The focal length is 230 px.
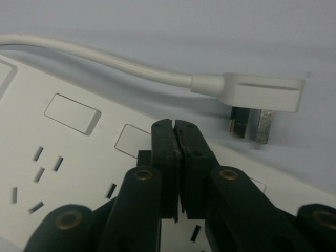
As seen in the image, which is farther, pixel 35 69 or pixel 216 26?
pixel 216 26

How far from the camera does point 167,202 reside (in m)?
0.076

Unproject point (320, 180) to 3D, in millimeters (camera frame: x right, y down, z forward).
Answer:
(84, 30, 131)

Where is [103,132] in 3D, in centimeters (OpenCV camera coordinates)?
(-3.3, 0.4, 11.6)

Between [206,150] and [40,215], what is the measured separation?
89mm

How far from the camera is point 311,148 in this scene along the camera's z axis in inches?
5.31

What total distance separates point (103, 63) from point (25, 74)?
0.147 feet

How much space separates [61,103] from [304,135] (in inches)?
5.46

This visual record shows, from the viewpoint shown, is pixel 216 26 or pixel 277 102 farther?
pixel 216 26

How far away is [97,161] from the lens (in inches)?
4.43

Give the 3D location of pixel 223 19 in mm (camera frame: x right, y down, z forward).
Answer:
(37, -72, 156)

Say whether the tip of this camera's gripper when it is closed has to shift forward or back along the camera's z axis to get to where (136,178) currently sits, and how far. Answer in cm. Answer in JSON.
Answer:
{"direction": "back", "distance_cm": 4.5}

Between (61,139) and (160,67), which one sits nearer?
(61,139)

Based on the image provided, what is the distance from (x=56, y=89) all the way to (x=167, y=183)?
0.087 m

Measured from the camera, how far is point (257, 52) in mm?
150

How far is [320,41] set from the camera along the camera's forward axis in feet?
0.490

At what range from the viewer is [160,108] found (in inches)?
5.66

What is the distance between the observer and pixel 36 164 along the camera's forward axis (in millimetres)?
113

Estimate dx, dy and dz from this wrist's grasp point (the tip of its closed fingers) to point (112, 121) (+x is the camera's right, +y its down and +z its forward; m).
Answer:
(-0.029, -0.009, 0.004)

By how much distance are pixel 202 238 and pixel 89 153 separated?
67mm

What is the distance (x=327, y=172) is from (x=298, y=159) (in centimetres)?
1.6

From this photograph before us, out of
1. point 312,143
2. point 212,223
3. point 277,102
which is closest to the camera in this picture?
point 212,223

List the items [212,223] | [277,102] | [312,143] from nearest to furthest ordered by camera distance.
[212,223] → [277,102] → [312,143]

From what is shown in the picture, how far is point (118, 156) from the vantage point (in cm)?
11.3

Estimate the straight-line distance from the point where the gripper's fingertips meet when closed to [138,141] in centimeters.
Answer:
1.5

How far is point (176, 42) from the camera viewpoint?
154mm

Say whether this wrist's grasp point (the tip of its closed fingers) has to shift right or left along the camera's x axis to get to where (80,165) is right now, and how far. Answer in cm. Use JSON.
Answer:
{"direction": "left", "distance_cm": 4.5}
